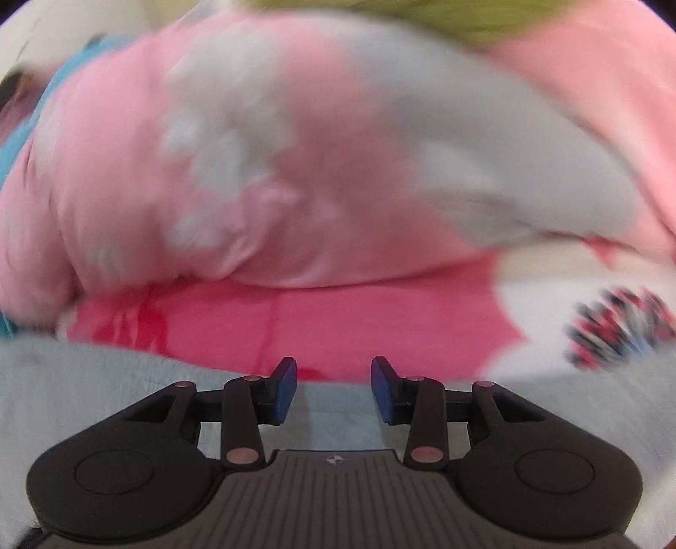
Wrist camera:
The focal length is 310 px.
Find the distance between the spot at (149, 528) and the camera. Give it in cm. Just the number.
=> 3.3
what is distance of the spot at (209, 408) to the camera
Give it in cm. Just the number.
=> 8.5
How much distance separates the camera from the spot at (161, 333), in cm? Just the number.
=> 23.6
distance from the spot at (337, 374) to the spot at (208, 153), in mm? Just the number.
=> 151
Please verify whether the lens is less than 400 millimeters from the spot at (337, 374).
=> yep
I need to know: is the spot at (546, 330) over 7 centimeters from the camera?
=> yep
